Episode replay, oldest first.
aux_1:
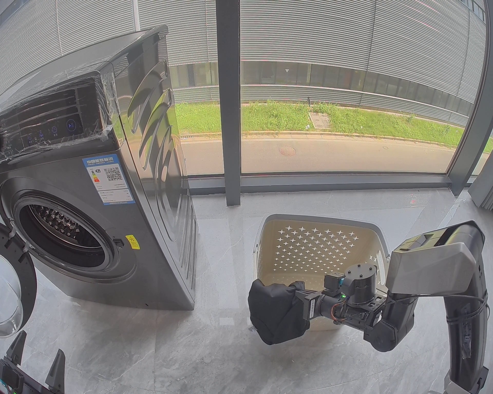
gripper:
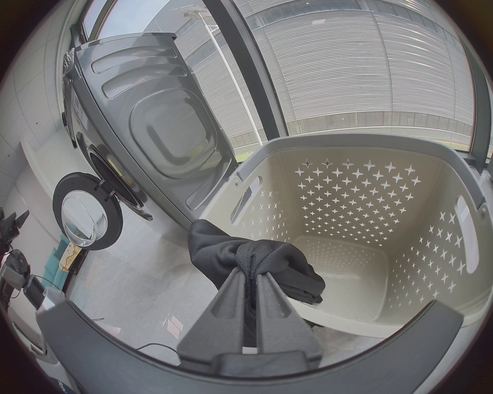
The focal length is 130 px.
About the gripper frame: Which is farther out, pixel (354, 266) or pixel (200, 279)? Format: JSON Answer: {"answer": "pixel (200, 279)"}
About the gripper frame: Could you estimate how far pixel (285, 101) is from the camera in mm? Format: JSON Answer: {"answer_mm": 564}
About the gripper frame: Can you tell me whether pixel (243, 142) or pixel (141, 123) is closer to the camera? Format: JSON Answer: {"answer": "pixel (141, 123)"}
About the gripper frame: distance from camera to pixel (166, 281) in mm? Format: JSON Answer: {"answer_mm": 517}
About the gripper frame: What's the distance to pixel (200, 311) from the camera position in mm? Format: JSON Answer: {"answer_mm": 372}
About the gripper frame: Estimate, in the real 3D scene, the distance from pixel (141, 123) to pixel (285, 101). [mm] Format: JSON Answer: {"answer_mm": 621}
